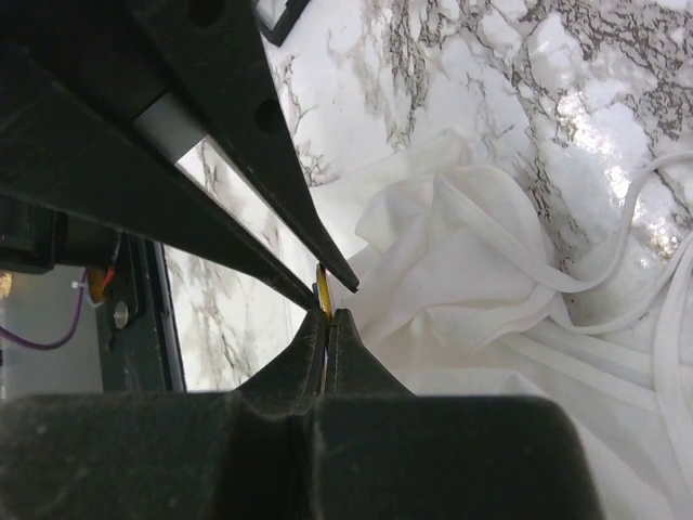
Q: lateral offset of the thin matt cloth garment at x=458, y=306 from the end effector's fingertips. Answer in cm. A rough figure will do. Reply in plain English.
The side-to-side move that centers the gripper on the thin matt cloth garment is 5 cm to the right.
